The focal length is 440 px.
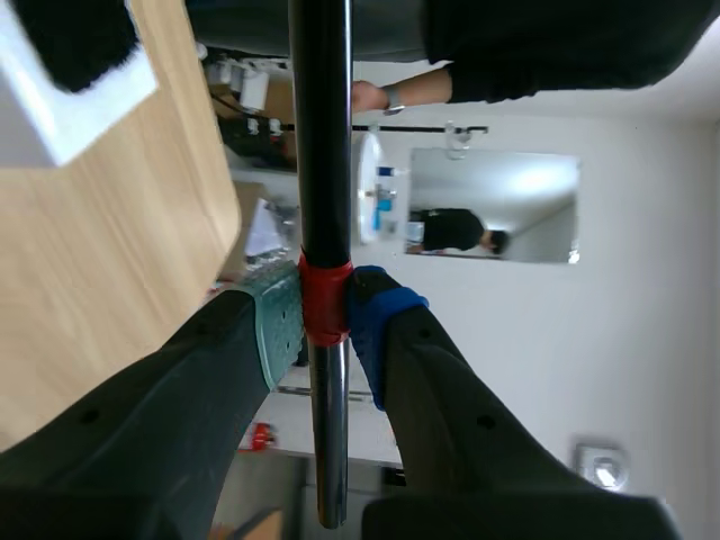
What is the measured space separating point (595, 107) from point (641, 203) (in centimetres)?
60.9

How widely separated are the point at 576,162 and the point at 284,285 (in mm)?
2816

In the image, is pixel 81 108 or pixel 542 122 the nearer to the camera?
pixel 81 108

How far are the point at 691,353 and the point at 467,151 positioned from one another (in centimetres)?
170.3

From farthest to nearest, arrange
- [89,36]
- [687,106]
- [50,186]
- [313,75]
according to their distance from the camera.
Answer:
[687,106]
[50,186]
[89,36]
[313,75]

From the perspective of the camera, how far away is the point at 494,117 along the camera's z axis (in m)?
2.62

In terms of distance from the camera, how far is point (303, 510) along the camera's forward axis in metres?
4.55

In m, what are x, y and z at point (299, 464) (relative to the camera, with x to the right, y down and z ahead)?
(-0.696, 2.046, 4.553)

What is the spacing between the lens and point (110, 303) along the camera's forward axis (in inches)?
15.43

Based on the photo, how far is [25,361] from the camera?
1.012 ft

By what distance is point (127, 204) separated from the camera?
40.5 cm

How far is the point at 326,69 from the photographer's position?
9.2 cm

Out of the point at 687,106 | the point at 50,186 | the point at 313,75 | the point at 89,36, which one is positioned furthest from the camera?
the point at 687,106

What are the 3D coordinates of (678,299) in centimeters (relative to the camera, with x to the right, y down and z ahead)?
(175.5, 18.2, 244.2)

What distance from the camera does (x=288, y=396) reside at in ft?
9.16

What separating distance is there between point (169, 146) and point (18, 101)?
0.885 feet

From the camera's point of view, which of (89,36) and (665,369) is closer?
(89,36)

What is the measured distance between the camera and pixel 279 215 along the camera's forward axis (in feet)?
7.72

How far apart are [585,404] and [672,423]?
46.7 centimetres

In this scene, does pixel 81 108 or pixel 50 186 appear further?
pixel 50 186

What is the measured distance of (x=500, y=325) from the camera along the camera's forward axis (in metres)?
2.56

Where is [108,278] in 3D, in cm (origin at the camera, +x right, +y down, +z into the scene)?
(-22.9, 1.0, 38.6)

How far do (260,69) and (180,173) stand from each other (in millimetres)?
1730
